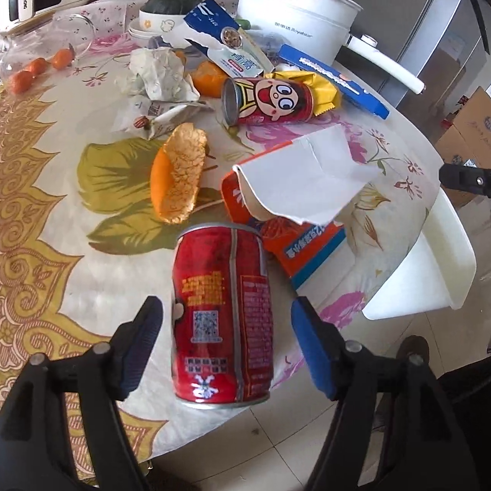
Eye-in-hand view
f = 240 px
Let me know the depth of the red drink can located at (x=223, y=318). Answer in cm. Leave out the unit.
9.3
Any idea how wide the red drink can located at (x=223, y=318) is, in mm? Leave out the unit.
44
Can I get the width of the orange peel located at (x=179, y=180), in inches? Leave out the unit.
1.4
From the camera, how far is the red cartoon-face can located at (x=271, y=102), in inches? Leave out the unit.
7.4
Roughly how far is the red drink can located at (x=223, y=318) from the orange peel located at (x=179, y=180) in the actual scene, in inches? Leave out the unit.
3.9
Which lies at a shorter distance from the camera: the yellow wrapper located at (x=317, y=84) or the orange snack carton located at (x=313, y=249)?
orange snack carton
